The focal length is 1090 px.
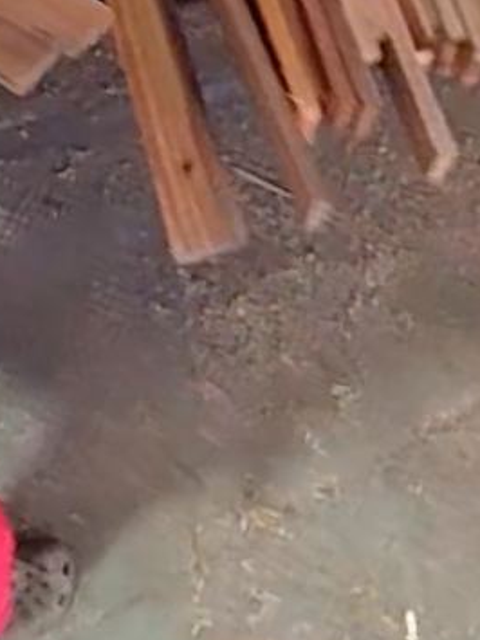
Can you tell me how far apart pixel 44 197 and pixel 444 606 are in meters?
0.735

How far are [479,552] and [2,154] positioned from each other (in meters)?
0.807

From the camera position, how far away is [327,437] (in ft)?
4.601

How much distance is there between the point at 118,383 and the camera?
141.4 centimetres

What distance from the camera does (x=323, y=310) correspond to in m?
1.438

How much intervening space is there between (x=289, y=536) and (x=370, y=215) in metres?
0.435

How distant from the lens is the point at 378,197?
1.477 m

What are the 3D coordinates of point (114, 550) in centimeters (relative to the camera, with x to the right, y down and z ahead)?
(-15.0, 27.6, 135.9)

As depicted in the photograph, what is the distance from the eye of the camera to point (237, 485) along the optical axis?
54.40 inches

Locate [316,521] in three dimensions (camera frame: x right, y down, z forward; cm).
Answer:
(9.6, 24.8, 137.7)

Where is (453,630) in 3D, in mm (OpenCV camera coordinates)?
(262, 376, 1362)

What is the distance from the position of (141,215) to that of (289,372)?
11.33 inches

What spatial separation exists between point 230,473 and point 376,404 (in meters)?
0.206

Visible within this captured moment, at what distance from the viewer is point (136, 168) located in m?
1.466

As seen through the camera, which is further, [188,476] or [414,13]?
[188,476]

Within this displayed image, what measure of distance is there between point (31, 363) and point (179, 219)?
2.284ft

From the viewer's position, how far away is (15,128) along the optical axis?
1.479 m

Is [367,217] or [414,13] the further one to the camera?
[367,217]

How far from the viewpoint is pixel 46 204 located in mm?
1468

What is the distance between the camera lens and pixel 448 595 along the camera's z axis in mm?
1368
